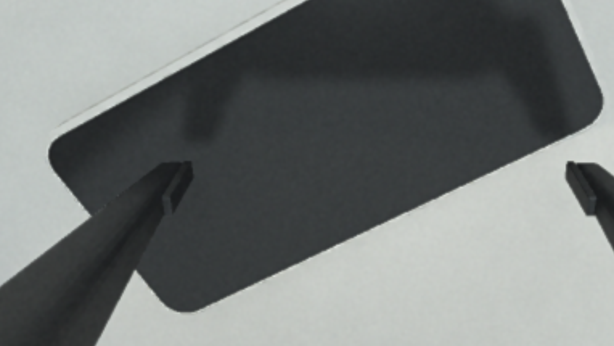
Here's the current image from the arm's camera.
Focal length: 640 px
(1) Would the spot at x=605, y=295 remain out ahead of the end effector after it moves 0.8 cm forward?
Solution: yep
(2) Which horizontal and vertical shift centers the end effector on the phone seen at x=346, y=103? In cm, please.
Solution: left 0.9 cm, then up 1.4 cm
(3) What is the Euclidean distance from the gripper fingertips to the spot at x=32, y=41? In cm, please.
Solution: 9.7 cm
